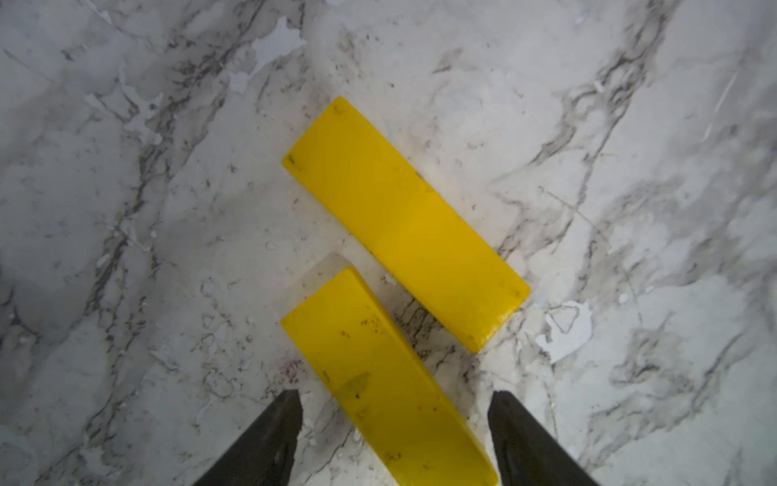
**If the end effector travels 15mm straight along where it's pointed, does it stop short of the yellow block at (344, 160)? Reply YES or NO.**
YES

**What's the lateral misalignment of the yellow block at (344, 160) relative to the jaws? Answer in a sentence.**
To be in line with the yellow block at (344, 160), the fingertips should slide 1.6cm left.

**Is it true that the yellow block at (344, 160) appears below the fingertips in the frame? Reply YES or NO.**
NO.

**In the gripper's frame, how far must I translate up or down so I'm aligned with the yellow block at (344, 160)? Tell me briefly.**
It's 7.1cm up in the gripper's frame.

